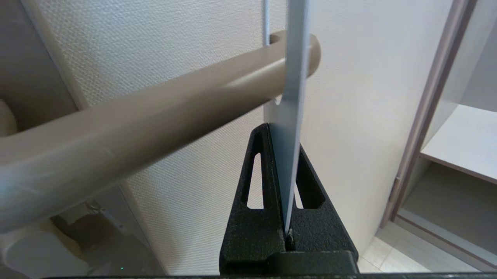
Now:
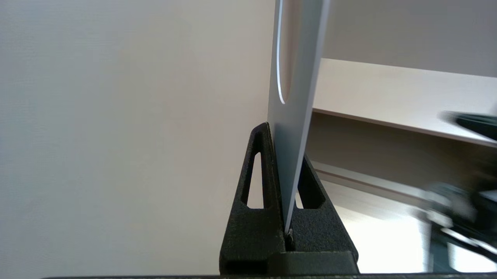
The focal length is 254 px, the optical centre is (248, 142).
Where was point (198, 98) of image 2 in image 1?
[351, 133]
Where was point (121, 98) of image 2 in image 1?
[304, 126]
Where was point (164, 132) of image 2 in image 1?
[319, 164]
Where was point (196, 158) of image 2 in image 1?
[332, 193]
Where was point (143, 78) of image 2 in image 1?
[323, 109]
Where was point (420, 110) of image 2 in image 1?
out of view
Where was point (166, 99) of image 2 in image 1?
[331, 132]
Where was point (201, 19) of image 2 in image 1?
[378, 54]
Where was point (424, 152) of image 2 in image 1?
out of view
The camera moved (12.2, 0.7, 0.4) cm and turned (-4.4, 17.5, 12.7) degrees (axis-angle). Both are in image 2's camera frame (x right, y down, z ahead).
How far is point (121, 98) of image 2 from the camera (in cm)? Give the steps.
Match in image 1: (304, 126)
Lens distortion: small
Corrected for the turn = (304, 126) rotated by (4.4, -17.5, -12.7) degrees = (219, 103)
Disparity in x = 219 - 121 = 98 px
Pixels from centre = 219 - 248 = -29 px
Depth = (focal length · move right - pixels from centre · move ahead) / disparity = (254 · 12.2 - (-29) · 0.4) / 98 = (3098.8 - (-11.6)) / 98 = 3110.4 / 98 = 31.7 cm
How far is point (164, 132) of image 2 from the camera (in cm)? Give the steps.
Match in image 1: (319, 164)
Lens distortion: small
Corrected for the turn = (319, 164) rotated by (4.4, -17.5, -12.7) degrees = (241, 137)
Disparity in x = 241 - 164 = 77 px
Pixels from centre = 241 - 248 = -7 px
Depth = (focal length · move right - pixels from centre · move ahead) / disparity = (254 · 12.2 - (-7) · 0.4) / 77 = (3098.8 - (-2.8)) / 77 = 3101.6 / 77 = 40.3 cm
